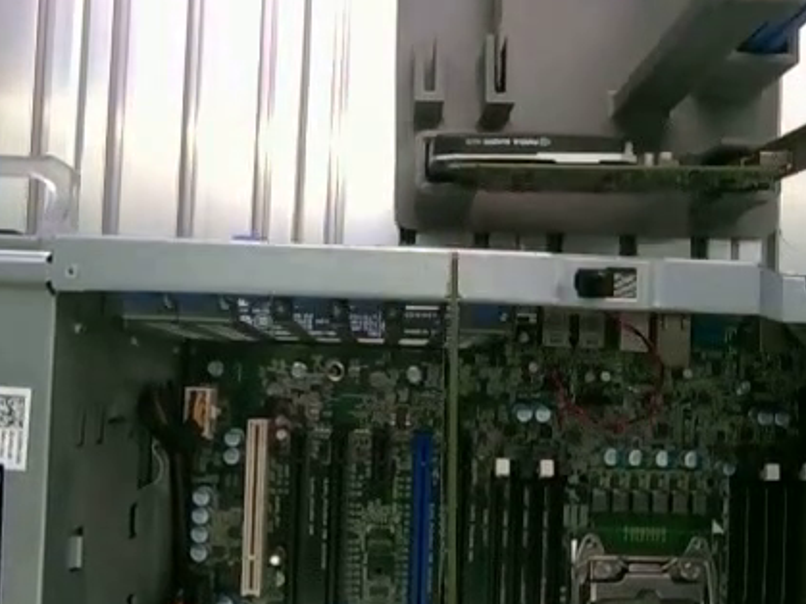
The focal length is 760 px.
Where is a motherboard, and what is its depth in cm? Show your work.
Pixel: (578, 545)
Opposite edges: (188, 524), (731, 519)
Size in the image = √((731 - 188)² + (524 - 519)²) = 543 px
Real size ≈ 27.5 cm
Depth = focal length · real size / size in the image = 760 · 27.5 / 543 = 38.5 cm
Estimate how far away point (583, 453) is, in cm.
38.7
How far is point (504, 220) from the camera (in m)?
0.406
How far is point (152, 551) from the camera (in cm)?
34.7
